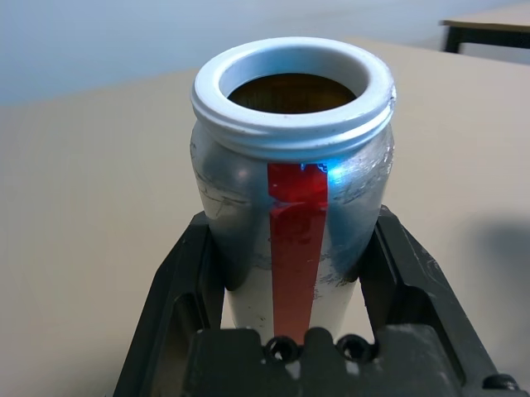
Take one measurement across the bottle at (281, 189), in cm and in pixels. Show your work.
True size ≈ 4.7 cm
Endpoints: (198, 185), (382, 194)
Apparent size = √((382 − 198)² + (194 − 185)²) = 184 px
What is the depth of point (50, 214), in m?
0.331
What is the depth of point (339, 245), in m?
0.084
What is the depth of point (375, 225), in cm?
9.8
